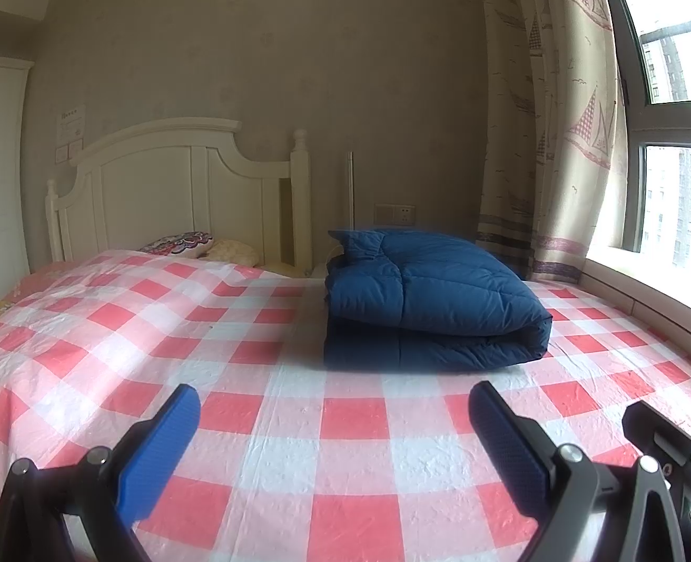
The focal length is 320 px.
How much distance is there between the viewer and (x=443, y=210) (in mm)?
1315

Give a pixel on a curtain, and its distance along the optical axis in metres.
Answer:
(546, 132), 0.660 metres

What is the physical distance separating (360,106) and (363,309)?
1.162 meters

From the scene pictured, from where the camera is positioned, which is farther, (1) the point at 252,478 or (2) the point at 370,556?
(1) the point at 252,478

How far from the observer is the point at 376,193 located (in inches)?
51.24

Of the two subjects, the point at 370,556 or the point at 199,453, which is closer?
the point at 370,556

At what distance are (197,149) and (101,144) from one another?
0.582 metres

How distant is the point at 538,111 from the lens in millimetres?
799

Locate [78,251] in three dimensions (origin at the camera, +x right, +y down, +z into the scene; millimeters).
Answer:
(-1461, -184, 1337)

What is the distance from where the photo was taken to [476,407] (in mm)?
104

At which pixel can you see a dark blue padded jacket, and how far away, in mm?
[428, 301], 303 mm

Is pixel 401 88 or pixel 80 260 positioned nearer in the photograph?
pixel 401 88

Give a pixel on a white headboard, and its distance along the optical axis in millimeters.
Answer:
(167, 195), 1263 millimeters

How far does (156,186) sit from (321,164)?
756mm

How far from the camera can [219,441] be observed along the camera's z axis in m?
0.229

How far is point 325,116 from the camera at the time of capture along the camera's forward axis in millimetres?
1212

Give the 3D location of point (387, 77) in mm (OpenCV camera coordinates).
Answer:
(181, -848, 1157)

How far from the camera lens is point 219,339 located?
402 millimetres

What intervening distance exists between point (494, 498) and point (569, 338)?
324mm

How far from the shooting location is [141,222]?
129.4 cm
